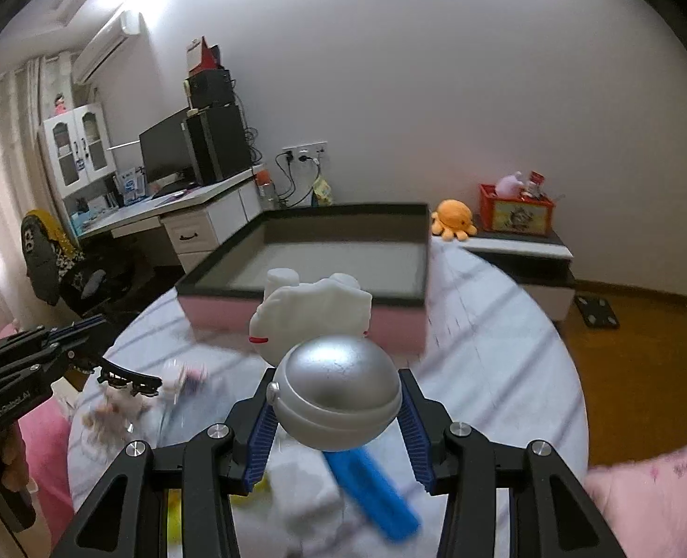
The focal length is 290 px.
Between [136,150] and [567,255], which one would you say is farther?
[136,150]

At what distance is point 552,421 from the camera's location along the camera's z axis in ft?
0.504

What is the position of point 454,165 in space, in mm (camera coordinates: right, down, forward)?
(516, -538, 1209)

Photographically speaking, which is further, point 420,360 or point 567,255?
point 567,255

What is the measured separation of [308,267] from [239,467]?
13.42 inches

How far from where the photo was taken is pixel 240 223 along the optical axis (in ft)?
4.223

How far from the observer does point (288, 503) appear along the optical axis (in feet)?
0.429

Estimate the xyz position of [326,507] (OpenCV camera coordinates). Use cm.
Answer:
(-0.9, 13.4, 13.2)

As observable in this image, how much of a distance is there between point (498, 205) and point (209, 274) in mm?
1120

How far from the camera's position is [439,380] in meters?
0.211

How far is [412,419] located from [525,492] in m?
0.043

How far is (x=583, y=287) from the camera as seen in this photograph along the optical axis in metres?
1.254

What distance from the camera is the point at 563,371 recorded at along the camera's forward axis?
7.43 inches

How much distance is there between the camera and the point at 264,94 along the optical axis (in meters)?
1.227

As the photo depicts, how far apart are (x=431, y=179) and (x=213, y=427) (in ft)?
4.578

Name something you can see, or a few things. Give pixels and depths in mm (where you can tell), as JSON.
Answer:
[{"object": "white block", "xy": [304, 494], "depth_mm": 133}, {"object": "red crate", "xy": [516, 210], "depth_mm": 1034}, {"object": "clip", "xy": [129, 381]}, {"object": "striped round table", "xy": [497, 367], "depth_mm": 208}, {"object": "orange plush", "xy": [455, 217], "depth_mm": 1060}, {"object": "pink box", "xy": [394, 327], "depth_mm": 235}]

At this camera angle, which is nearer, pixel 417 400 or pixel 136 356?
pixel 417 400

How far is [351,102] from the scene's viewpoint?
117.2cm
